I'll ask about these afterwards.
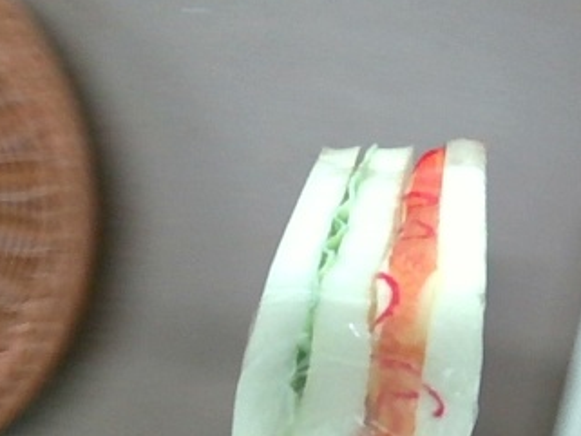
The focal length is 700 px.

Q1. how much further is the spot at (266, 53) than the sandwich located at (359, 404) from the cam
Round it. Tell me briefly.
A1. The spot at (266, 53) is 0.24 meters farther back.

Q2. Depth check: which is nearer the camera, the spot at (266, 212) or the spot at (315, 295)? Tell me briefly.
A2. The spot at (315, 295) is closer to the camera.

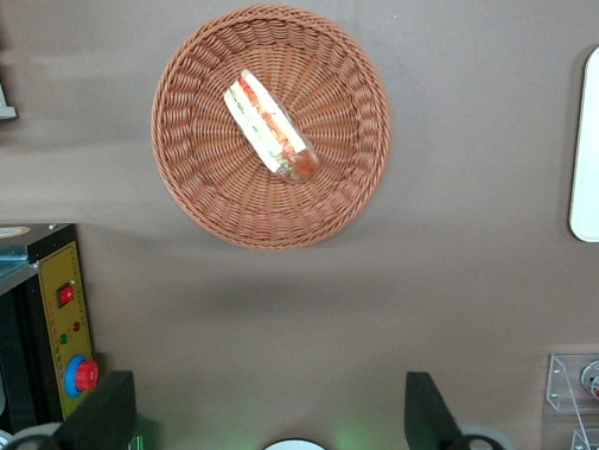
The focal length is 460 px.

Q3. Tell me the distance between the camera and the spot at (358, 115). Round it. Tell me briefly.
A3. Maybe 0.59 meters.

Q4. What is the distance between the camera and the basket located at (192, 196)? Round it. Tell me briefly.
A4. 0.60 meters or so.

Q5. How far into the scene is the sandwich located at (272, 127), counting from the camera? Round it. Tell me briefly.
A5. It's 0.51 meters away.

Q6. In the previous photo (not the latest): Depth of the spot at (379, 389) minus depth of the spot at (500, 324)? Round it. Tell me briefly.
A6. Approximately -0.22 meters.

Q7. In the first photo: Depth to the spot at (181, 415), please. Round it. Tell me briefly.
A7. The camera is 0.40 meters from the spot at (181, 415).

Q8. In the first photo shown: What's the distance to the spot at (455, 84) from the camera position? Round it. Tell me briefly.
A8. 0.38 meters, roughly.

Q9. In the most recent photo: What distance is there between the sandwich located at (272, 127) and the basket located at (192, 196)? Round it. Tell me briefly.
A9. Around 0.15 meters.

